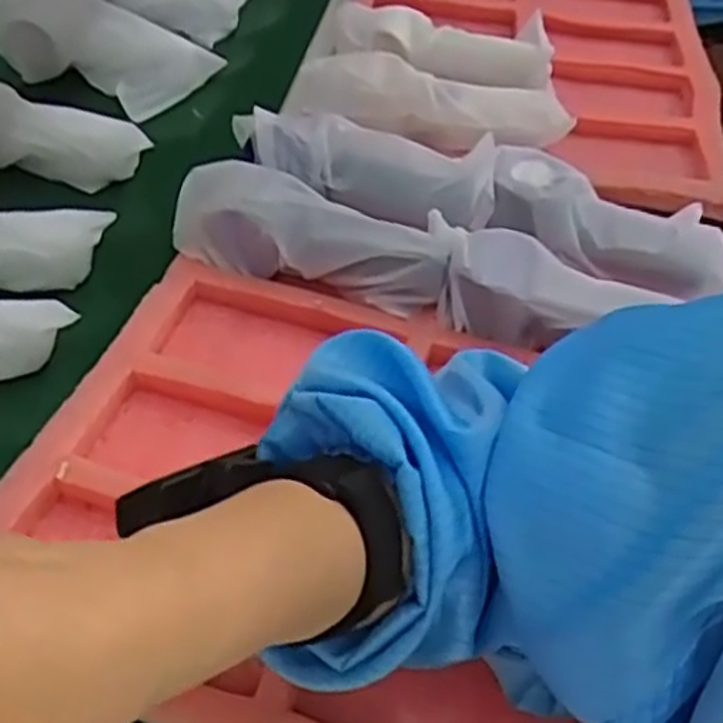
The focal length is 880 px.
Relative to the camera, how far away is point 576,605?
0.951 ft

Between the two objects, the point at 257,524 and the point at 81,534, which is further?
the point at 81,534

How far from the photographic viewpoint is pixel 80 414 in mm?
473

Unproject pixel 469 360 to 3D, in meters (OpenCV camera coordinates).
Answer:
(0.050, -0.001, 0.409)

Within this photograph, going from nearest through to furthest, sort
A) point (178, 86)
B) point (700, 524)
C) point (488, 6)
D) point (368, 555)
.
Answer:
point (700, 524) < point (368, 555) < point (178, 86) < point (488, 6)

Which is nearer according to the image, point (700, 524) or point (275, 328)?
point (700, 524)

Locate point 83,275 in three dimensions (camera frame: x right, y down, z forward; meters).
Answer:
(-0.183, -0.056, 0.588)

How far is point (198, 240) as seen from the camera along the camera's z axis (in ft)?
1.82

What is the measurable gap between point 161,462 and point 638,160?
44.5cm

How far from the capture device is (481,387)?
382 millimetres

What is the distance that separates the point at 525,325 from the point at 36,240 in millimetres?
302

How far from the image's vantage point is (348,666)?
1.132ft

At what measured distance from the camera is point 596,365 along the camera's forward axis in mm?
322

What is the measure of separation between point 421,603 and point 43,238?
35.4 cm

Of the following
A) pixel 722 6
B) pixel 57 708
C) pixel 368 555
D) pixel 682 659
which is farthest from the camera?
pixel 722 6

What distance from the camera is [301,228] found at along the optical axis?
52.9cm

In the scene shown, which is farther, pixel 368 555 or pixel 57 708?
pixel 368 555

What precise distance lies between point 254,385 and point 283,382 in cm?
1.8

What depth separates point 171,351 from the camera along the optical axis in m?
0.51

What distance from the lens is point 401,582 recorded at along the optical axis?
0.32 metres

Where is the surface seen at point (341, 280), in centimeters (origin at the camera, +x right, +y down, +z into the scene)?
(-1.2, -5.0, 54.8)

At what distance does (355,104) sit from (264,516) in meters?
0.43

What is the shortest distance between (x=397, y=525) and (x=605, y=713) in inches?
3.84
